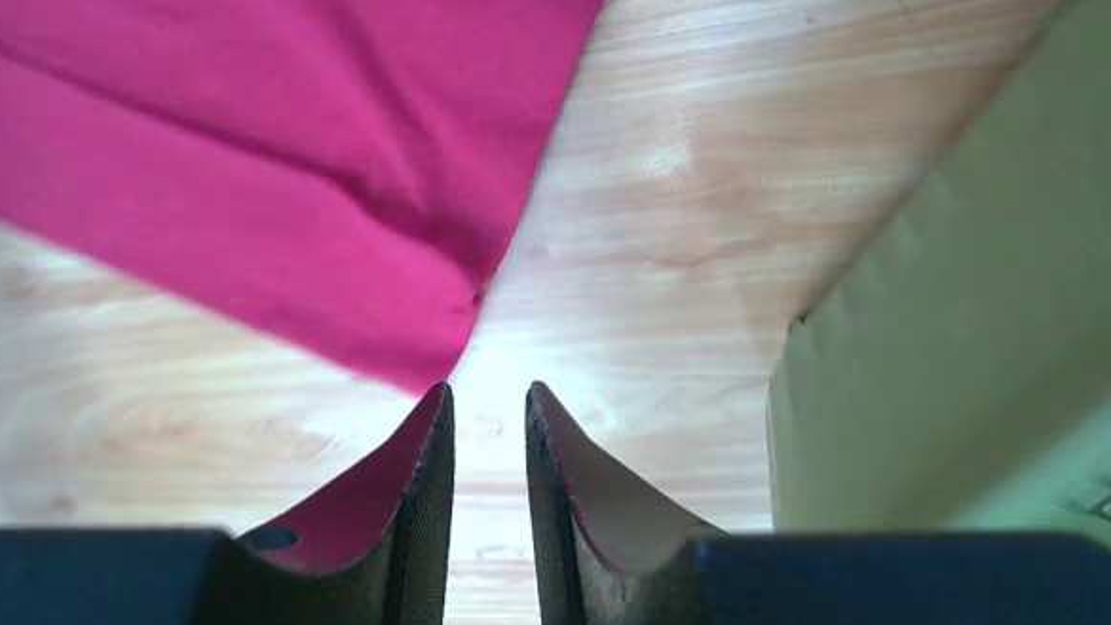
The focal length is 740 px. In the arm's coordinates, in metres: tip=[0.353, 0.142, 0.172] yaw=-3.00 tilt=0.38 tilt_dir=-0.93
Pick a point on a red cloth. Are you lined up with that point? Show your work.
Red cloth: at (244, 71)
Where the gripper would land: (572, 139)
Gap right in the picture ≈ -0.134 m
Gap up in the picture ≈ 0.020 m
Picture right, in the arm's axes = (cos(yaw), sin(yaw)) = (cos(-3.00), sin(-3.00)) = (-0.990, -0.141)
Picture up, in the arm's axes = (-sin(yaw), cos(yaw)) = (0.141, -0.990)
Move = gap right × picture right + gap up × picture up = -0.134 × (-0.990, -0.141) + 0.020 × (0.141, -0.990) = (0.135, -0.001) m
New position = tip + move = (0.353, 0.142) + (0.135, -0.001) = (0.488, 0.141) m
Distance to move = √(0.135² + (-0.001)²) = 0.135 m
Lined up (within 0.02 m)? 0.135 ≥ 0.02, so no
